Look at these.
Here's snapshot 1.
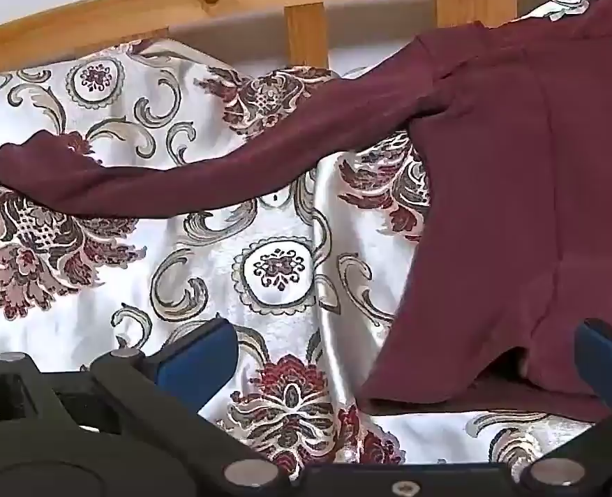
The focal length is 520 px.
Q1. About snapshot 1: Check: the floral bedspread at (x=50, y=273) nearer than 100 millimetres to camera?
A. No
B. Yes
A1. A.

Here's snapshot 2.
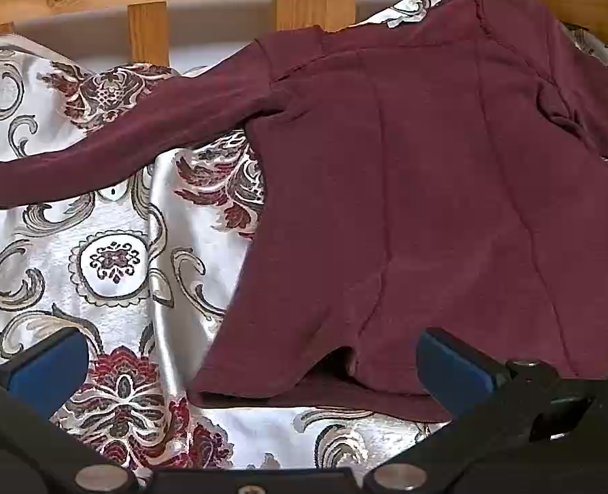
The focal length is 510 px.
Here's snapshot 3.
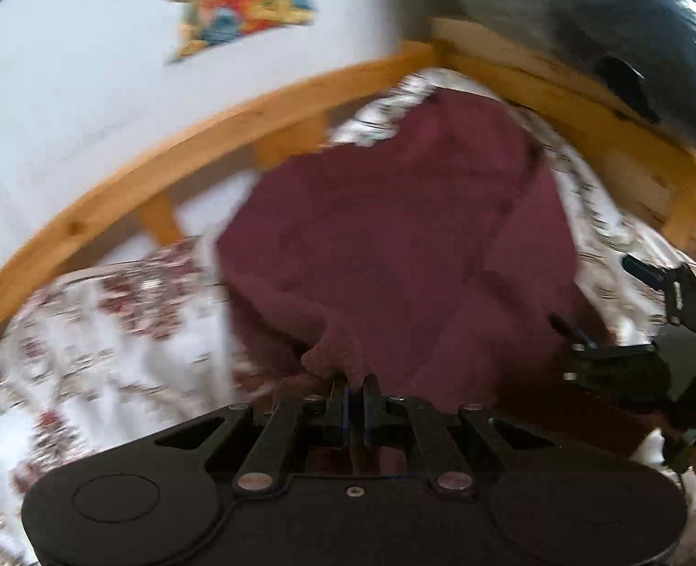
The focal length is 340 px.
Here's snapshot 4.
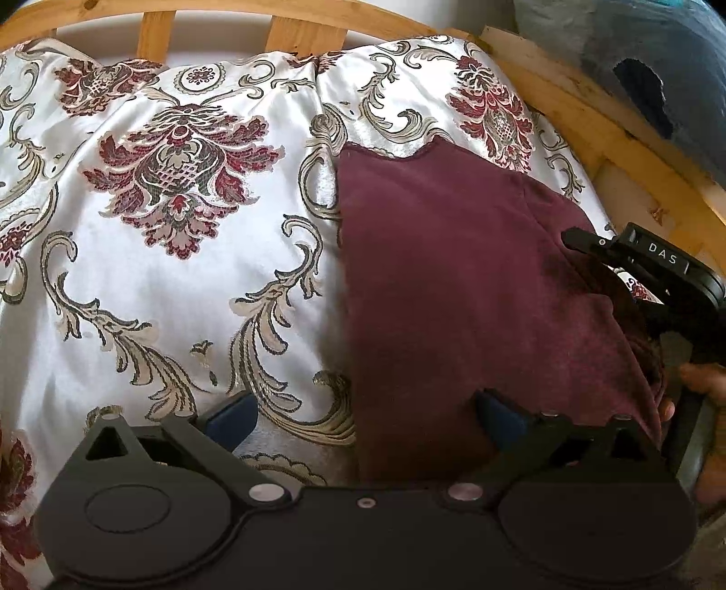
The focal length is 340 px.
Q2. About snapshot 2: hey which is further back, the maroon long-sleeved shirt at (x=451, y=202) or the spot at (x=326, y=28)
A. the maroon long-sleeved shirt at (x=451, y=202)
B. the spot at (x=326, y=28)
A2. B.

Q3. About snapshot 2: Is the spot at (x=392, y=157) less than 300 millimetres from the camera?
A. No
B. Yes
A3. A.

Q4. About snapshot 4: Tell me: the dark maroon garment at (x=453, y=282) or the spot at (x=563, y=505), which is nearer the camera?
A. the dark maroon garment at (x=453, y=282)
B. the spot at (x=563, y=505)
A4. B.

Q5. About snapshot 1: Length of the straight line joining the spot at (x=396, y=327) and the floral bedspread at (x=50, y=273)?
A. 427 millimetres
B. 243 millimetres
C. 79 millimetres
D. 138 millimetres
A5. B.

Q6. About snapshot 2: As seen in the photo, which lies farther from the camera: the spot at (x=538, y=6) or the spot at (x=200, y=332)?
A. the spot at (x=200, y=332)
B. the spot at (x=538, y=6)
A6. B.

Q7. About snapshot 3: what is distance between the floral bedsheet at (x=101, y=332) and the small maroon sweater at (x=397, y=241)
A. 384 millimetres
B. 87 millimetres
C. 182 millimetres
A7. A.

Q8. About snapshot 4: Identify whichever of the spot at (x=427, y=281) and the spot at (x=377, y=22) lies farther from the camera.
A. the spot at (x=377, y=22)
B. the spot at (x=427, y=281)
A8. A.

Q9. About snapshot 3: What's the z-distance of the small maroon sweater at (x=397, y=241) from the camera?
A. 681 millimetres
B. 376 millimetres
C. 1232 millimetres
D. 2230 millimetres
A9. B.

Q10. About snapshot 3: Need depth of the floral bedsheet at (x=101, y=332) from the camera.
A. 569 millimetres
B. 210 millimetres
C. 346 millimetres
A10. C.

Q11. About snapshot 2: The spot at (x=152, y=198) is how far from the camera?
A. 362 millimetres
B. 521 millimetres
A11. A.

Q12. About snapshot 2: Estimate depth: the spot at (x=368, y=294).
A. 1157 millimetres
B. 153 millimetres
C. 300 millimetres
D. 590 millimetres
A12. C.

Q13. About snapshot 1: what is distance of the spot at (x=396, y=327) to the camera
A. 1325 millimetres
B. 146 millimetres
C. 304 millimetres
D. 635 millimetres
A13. C.

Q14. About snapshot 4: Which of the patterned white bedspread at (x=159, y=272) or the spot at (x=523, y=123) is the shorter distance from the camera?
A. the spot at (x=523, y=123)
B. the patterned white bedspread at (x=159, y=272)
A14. B.

